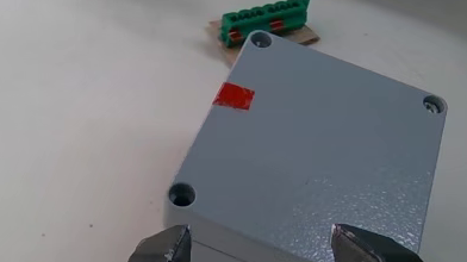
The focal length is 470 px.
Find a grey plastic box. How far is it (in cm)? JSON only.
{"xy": [334, 143], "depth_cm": 14.1}
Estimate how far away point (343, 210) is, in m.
0.131
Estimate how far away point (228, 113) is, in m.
0.142
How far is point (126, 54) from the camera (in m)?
0.210
